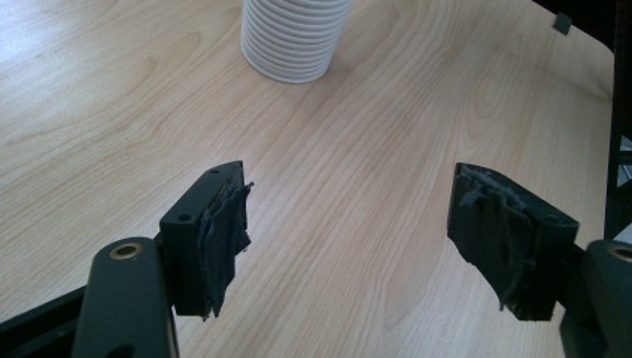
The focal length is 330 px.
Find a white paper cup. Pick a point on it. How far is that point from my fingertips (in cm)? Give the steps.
Where the fingertips would meet: pixel (344, 184), depth ≈ 11.2 cm
White paper cup: pixel (292, 29), depth ≈ 20.7 cm
Ahead = object depth - fingertip depth = 20.7 - 11.2 = 9.5 cm
Right of the fingertips ≈ -2.5 cm
Down from the fingertips ≈ -9.8 cm
Distance = √(ahead² + right² + down²) = √(9.5² + (-2.5)² + (-9.8)²) = 13.9 cm
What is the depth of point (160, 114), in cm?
20.6
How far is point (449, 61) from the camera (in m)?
0.312
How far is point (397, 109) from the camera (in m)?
0.262
